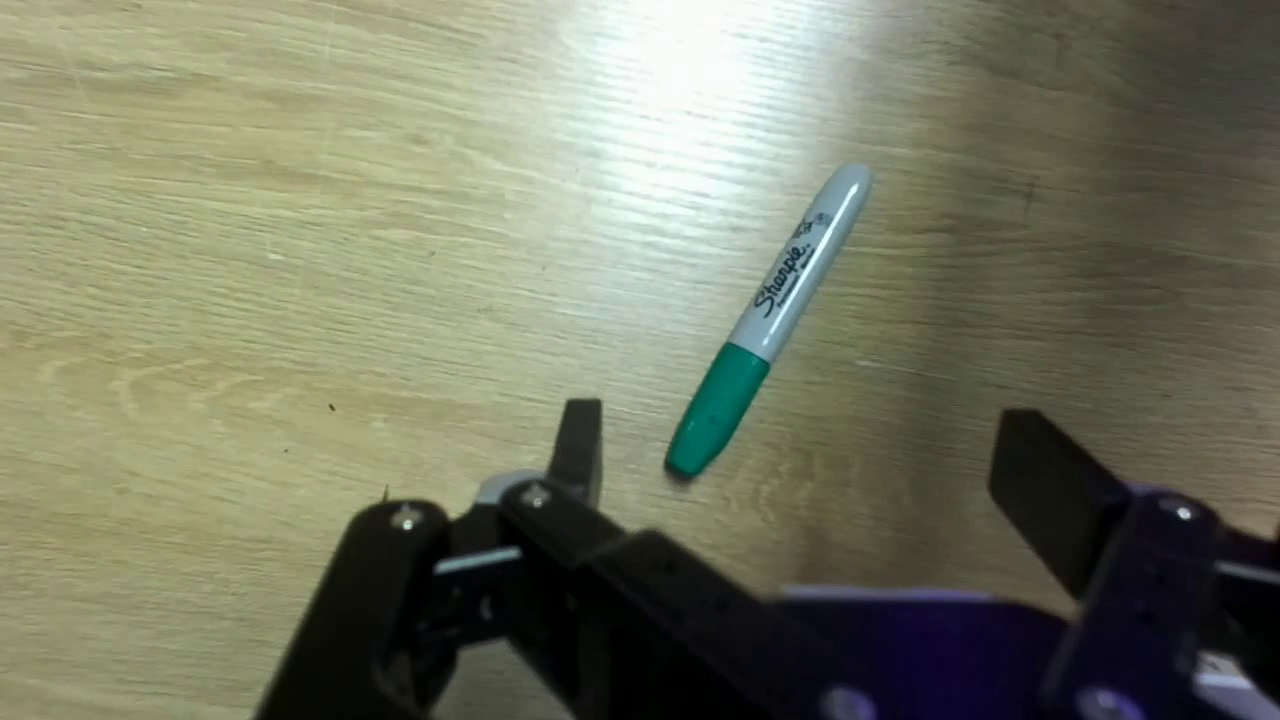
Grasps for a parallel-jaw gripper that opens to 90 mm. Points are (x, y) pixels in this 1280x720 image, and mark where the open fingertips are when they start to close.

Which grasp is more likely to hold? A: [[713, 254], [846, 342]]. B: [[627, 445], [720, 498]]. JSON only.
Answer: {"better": "A", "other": "off_balance"}

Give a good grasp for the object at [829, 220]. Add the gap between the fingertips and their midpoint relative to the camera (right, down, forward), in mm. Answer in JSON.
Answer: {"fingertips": [[723, 288], [813, 344]], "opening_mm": 42, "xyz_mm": [48, -18, 289]}

